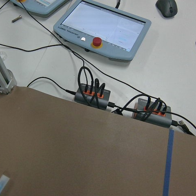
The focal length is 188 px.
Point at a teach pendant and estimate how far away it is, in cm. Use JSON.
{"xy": [103, 29], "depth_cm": 66.1}
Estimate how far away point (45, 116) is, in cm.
41.7
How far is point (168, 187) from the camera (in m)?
0.36
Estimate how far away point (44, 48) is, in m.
0.65
